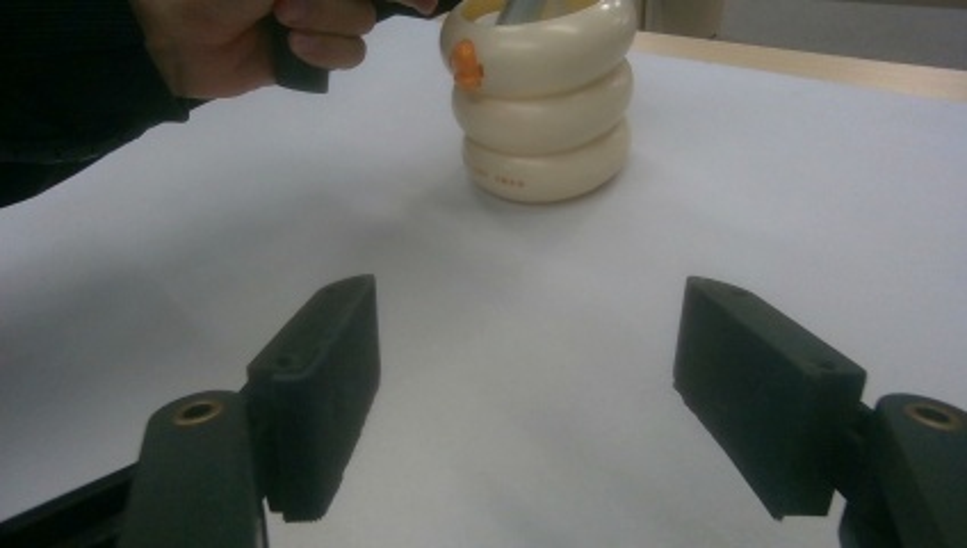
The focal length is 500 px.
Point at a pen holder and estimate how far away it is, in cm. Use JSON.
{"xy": [541, 71], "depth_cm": 23.3}
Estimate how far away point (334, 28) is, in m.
0.214
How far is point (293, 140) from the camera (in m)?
0.399
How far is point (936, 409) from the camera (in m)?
0.064
